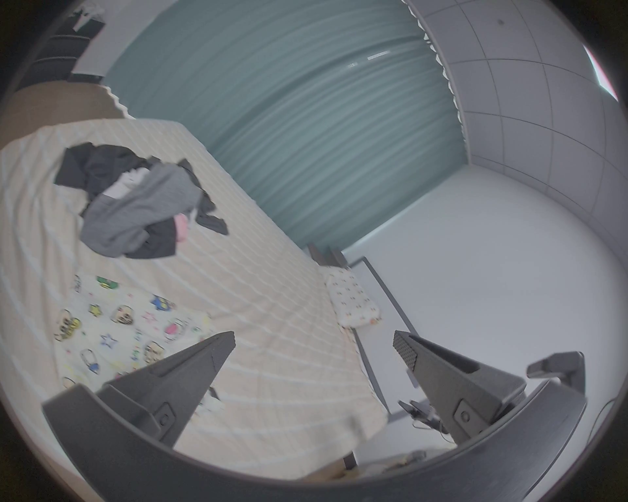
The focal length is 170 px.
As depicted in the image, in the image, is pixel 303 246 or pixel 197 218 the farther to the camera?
pixel 303 246

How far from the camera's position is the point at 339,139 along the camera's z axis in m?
1.337

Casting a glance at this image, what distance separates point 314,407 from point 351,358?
583mm

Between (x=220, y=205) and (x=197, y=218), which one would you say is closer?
(x=197, y=218)

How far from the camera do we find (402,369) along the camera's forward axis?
0.952 meters

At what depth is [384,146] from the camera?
143.3cm

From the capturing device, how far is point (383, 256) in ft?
5.591

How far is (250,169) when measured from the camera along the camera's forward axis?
1339 mm

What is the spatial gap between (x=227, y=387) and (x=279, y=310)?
391 mm

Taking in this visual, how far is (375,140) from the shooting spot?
1.391 meters

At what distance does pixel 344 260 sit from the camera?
6.281ft

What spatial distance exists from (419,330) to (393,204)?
1399 mm

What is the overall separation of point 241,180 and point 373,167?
127.3 centimetres

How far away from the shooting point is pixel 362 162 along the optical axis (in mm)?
1506

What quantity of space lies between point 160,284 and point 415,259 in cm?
175.8

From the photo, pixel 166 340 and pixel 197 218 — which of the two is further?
pixel 197 218

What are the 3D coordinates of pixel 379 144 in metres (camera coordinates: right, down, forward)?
(0.646, -1.031, 1.421)

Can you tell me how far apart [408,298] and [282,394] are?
1249mm

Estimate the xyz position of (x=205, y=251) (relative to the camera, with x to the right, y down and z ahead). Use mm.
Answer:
(-358, 2, 504)

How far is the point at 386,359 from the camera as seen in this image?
3.477 ft

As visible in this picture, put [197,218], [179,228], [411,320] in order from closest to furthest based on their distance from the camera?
[179,228]
[197,218]
[411,320]

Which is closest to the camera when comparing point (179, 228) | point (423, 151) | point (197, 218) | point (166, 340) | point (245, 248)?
point (166, 340)

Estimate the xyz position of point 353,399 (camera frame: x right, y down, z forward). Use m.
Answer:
(0.198, 0.741, 0.658)
